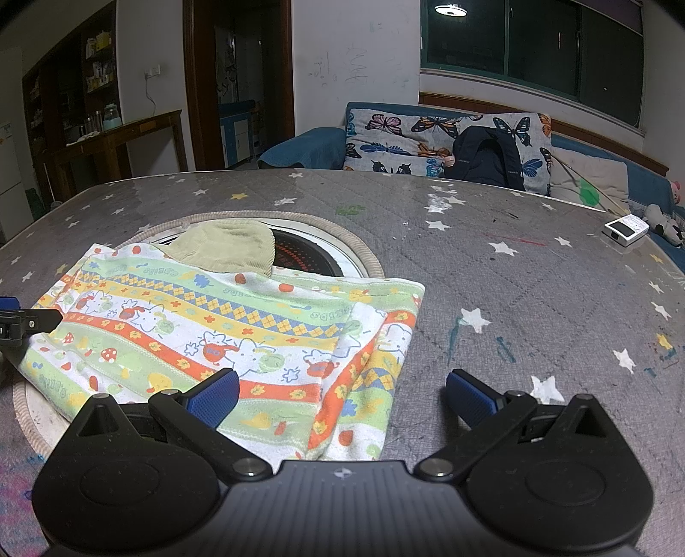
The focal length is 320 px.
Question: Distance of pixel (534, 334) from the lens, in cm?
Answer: 18 centimeters

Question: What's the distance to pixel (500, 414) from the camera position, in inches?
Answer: 3 inches

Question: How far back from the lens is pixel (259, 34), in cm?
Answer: 296 centimeters

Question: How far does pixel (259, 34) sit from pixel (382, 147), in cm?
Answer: 318 centimeters

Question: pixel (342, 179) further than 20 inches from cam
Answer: no

